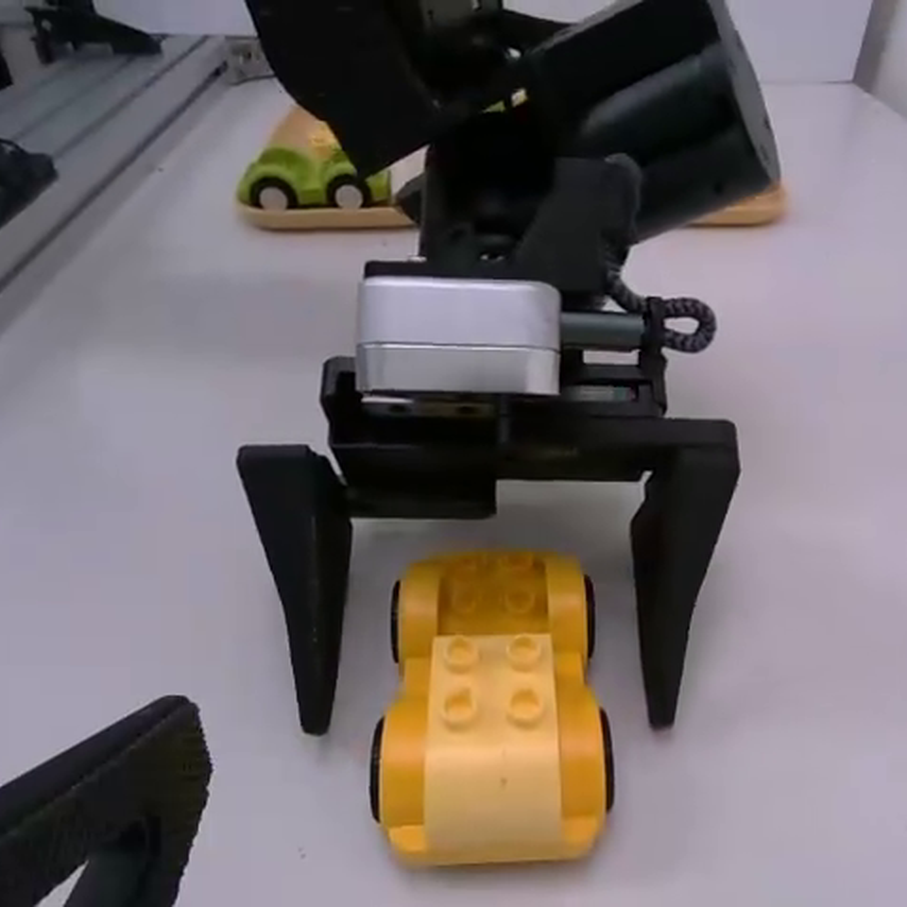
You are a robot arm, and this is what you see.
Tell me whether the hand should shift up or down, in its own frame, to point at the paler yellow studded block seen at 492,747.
down
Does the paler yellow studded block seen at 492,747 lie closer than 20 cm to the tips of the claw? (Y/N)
Y
